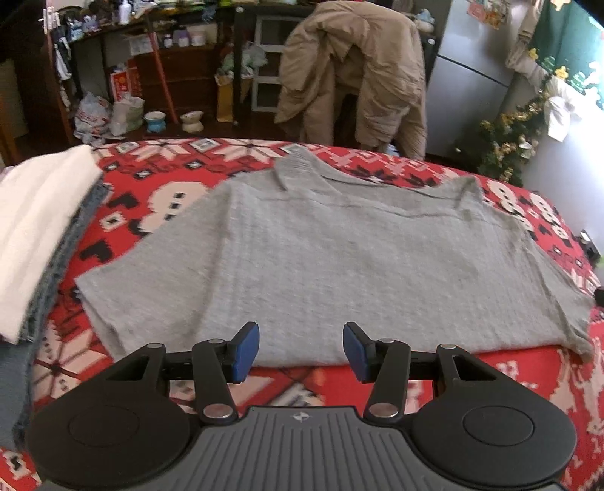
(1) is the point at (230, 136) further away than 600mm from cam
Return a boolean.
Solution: true
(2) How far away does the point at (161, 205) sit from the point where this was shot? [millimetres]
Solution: 274mm
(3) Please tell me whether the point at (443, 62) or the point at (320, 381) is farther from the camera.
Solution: the point at (443, 62)
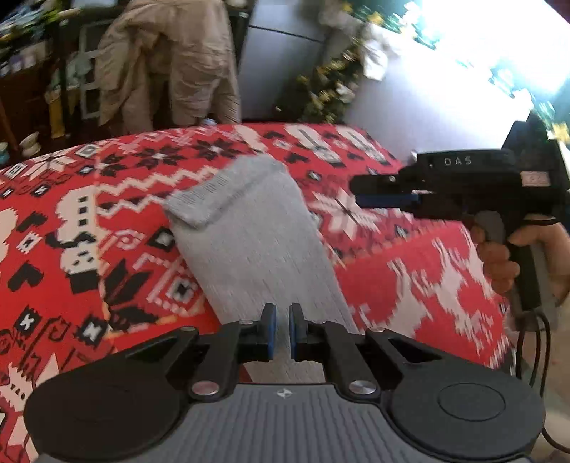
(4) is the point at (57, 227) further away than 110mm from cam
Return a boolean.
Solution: true
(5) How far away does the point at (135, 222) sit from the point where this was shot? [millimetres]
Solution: 238mm
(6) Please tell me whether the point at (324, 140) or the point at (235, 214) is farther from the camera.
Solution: the point at (324, 140)
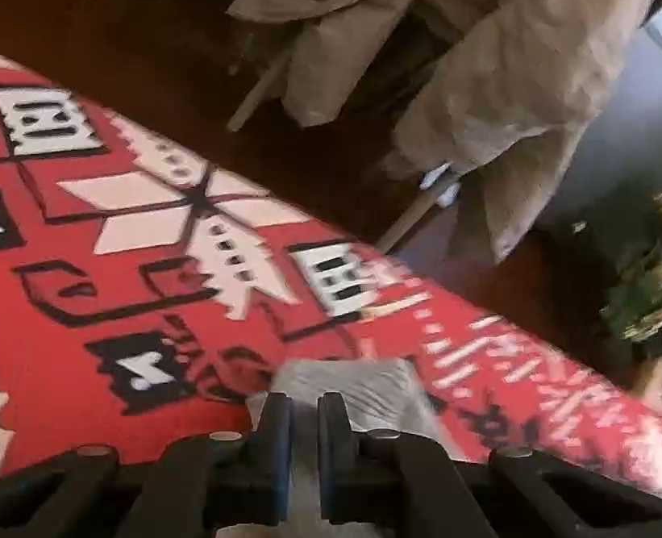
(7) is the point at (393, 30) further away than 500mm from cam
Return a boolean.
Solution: true
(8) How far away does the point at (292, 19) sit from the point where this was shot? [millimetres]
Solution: 861mm
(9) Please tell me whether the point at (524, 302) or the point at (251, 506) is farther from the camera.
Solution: the point at (524, 302)
